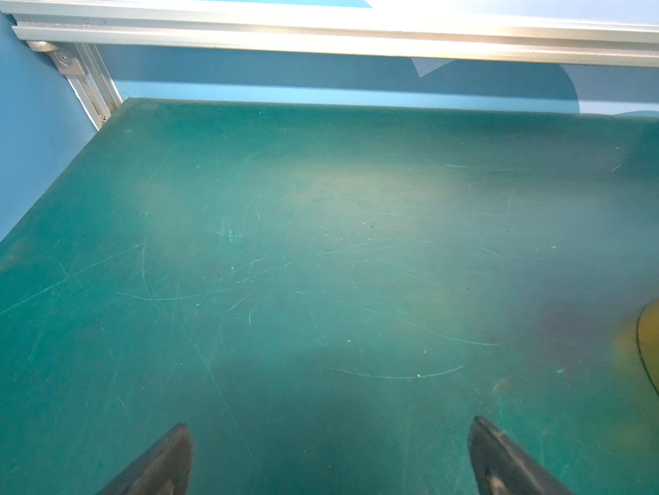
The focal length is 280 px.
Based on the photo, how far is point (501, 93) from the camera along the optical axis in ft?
1.26

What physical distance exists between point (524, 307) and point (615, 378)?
0.189 feet

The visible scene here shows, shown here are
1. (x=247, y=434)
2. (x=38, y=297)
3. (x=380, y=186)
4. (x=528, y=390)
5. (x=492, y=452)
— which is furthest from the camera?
(x=380, y=186)

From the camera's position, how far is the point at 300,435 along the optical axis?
0.14 meters

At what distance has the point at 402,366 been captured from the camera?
161mm

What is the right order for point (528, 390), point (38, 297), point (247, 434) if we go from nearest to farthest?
point (247, 434)
point (528, 390)
point (38, 297)

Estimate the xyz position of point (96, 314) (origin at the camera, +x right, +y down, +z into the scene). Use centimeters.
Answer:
(-15.0, 4.0, 17.5)

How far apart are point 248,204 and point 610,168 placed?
37.9 cm

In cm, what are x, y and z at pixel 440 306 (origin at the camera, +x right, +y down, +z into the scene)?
(7.6, 3.9, 18.9)

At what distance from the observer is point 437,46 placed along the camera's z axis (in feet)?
0.99

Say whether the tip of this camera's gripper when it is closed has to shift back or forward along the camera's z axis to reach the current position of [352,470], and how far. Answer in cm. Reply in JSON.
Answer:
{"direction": "forward", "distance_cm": 3.8}

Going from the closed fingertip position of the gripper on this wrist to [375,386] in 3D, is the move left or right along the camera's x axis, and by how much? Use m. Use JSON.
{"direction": "right", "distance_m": 0.028}

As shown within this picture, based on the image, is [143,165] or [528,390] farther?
[143,165]

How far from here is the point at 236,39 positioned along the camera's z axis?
29.6 cm

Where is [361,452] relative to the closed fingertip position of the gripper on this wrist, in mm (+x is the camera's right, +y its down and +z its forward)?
(18, 37, 43)

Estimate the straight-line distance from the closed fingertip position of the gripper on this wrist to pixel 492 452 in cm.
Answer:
5.0

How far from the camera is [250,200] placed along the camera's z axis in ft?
0.82

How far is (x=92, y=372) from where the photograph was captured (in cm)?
15.2

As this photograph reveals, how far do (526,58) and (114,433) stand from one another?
45.6 centimetres

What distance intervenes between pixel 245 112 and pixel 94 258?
229mm

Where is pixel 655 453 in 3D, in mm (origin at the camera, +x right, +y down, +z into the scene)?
(171, 100, 138)

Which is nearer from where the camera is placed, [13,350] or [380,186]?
[13,350]

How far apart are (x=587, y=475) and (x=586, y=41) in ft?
1.25

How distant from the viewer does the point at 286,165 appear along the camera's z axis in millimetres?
286

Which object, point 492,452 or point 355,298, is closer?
point 492,452

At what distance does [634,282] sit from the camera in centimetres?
21.1

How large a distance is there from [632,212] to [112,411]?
42.9cm
